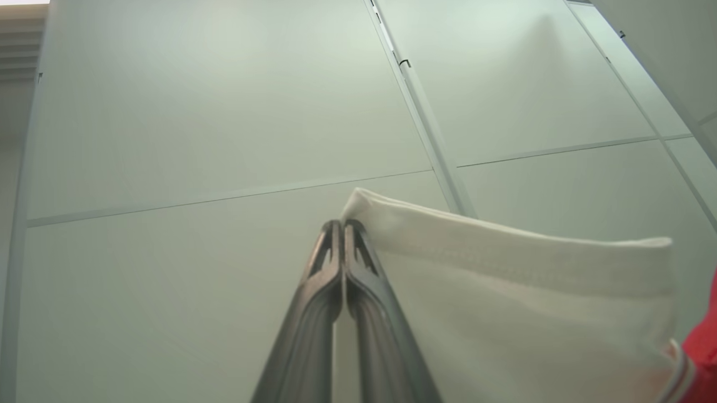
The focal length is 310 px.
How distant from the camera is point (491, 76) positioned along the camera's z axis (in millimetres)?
803

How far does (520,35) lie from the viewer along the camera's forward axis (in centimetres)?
89.4

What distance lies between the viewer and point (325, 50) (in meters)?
0.705

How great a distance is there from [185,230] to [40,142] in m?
0.316

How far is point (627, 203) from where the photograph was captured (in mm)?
738

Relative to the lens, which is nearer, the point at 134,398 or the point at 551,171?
the point at 134,398

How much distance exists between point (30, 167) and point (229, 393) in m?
0.506

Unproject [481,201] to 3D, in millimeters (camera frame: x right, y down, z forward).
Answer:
(253, 0, 650)

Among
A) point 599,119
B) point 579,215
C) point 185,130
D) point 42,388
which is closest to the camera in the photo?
point 42,388

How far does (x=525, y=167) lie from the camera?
0.712 metres

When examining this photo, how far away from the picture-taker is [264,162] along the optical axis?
22.39 inches

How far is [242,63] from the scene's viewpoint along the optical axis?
2.100 ft

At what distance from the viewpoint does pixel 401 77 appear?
729mm

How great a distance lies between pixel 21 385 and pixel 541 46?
1316 mm

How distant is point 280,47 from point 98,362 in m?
0.665

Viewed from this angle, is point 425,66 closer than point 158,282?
No

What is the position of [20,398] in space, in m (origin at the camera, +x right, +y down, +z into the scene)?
(-0.454, 0.266, 0.360)
